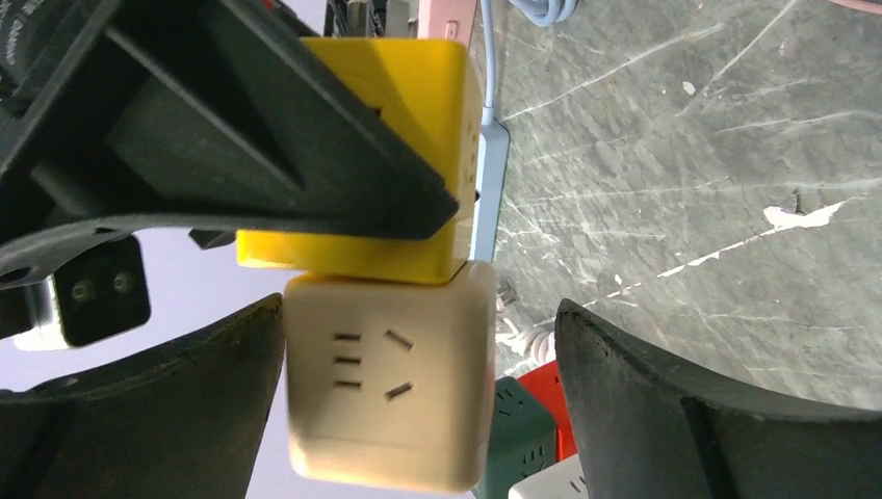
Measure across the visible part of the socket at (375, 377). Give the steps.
Actual size: about 5.5 cm
Opposite edges: (288, 377), (492, 377)
Apparent size = 492 - 288 = 204 px
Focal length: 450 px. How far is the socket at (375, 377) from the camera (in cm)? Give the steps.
Depth = focal length * actual size / apparent size = 450 * 5.5 / 204 = 12.1 cm
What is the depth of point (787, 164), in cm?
20.3
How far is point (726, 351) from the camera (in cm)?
26.2
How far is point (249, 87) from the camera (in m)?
0.102
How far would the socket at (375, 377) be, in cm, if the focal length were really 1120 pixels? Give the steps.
Depth = focal length * actual size / apparent size = 1120 * 5.5 / 204 = 30.2 cm
